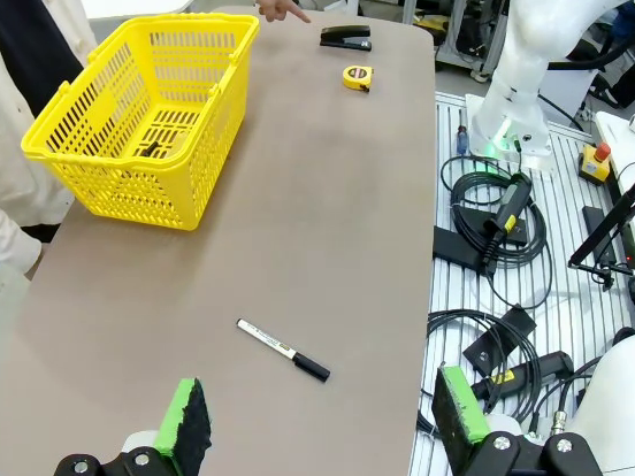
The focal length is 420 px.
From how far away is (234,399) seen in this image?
477 millimetres

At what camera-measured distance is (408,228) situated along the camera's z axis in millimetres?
625

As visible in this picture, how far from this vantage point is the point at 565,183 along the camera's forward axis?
90.0cm

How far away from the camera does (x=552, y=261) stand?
0.78m

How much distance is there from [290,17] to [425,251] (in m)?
0.74

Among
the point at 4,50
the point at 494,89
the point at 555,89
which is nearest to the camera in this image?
the point at 4,50

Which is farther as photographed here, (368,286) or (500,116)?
(500,116)

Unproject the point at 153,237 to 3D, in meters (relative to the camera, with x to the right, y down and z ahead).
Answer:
(-0.248, -0.002, 0.599)

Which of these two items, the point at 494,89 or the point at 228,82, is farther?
the point at 494,89

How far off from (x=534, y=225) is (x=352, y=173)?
44.0 centimetres

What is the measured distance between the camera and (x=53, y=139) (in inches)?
19.82

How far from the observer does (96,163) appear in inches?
17.17

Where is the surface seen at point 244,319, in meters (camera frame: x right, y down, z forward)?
(-0.096, 0.107, 0.536)

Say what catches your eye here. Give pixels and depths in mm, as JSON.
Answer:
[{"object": "marker", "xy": [282, 348], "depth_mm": 510}, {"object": "basket", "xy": [140, 114], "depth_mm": 715}]

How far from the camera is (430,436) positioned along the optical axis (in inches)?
22.84

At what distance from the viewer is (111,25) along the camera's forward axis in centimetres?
117.1

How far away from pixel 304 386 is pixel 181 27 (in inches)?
23.68

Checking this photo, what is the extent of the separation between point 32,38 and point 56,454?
0.63 metres
